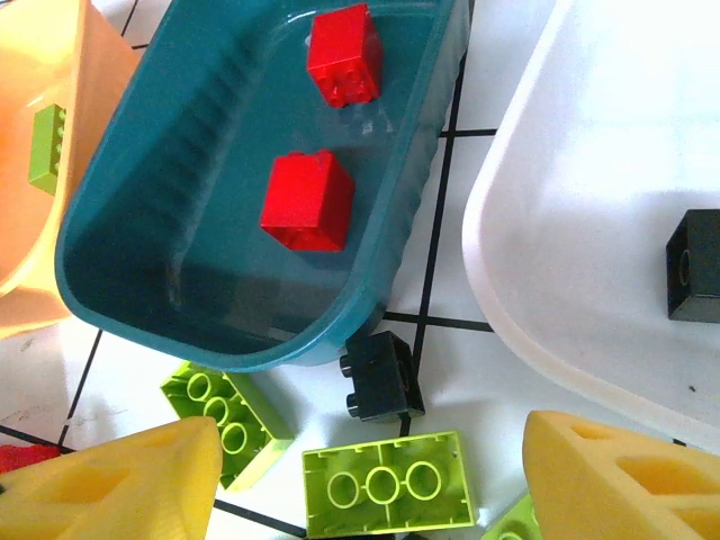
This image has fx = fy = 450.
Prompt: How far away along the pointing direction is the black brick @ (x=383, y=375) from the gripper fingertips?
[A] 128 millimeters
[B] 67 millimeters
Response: B

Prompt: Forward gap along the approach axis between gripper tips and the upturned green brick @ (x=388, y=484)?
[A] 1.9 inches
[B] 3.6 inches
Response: A

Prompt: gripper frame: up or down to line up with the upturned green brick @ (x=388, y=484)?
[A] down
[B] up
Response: A

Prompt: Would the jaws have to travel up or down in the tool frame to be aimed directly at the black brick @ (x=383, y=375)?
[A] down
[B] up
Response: A

